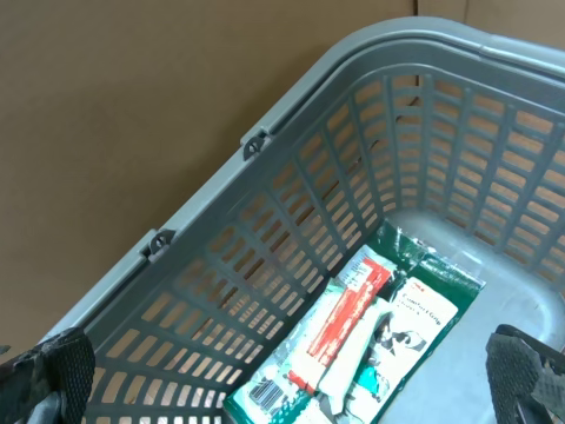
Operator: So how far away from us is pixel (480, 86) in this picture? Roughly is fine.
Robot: Roughly 0.27 m
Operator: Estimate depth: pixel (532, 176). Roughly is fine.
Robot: Roughly 0.30 m
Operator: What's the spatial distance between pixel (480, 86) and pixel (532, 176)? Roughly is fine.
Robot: Roughly 0.09 m
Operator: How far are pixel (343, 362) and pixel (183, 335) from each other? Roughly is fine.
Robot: Roughly 0.17 m
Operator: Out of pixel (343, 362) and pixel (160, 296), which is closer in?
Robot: Pixel (160, 296)
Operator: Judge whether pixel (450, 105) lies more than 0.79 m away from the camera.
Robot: Nope
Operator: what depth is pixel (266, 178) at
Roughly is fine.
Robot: Roughly 0.30 m
